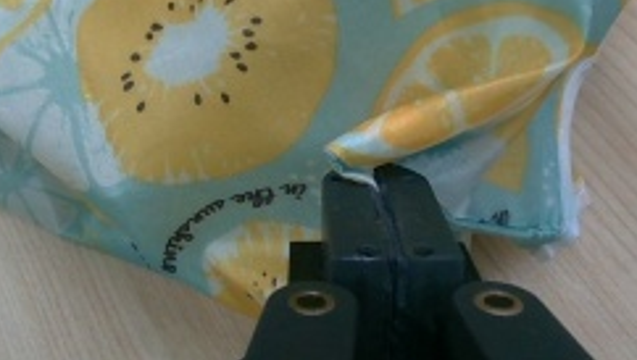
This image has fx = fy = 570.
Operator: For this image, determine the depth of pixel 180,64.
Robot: Somewhere near 12.7 cm.
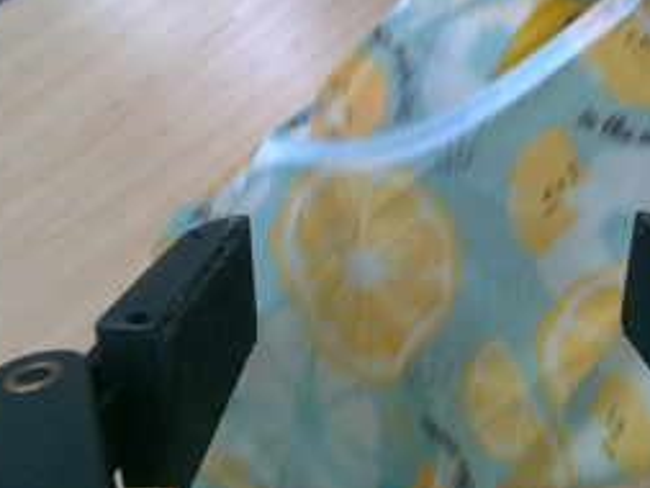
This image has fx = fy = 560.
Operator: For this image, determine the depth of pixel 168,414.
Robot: Somewhere near 7.5 cm.
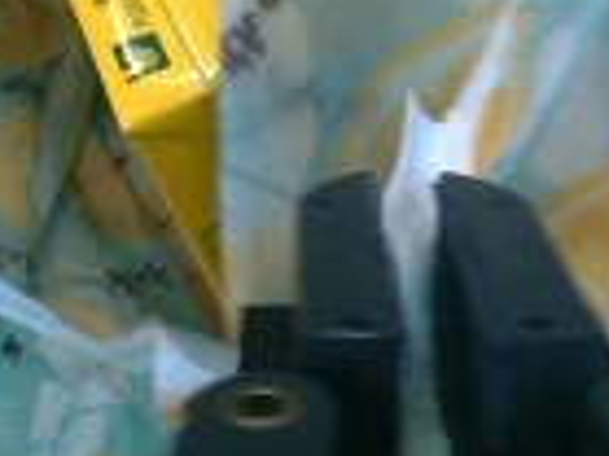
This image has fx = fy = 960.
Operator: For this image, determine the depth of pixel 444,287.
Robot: Somewhere near 9.1 cm.
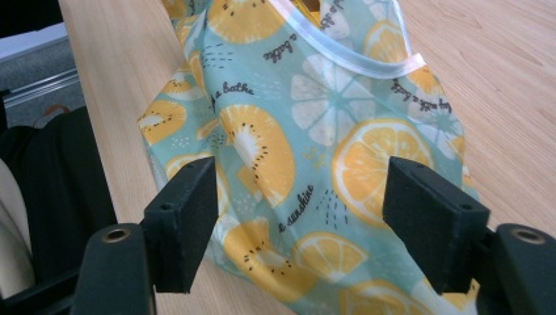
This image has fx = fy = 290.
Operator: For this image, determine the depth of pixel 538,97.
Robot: Somewhere near 25.9 cm.
